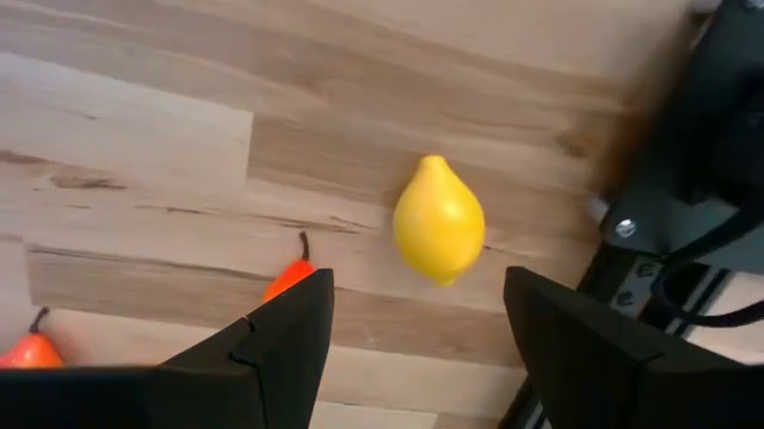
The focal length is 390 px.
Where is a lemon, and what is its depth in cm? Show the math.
Pixel: (441, 221)
Edges: (404, 188), (473, 262)
Apparent size = sqrt((473 - 404)^2 + (262 - 188)^2) = 101 px
Actual size ≈ 4.7 cm
Depth = focal length * actual size / apparent size = 390 * 4.7 / 101 = 18.1 cm
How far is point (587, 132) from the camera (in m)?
0.198
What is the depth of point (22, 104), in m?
0.165
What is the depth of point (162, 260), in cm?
20.4
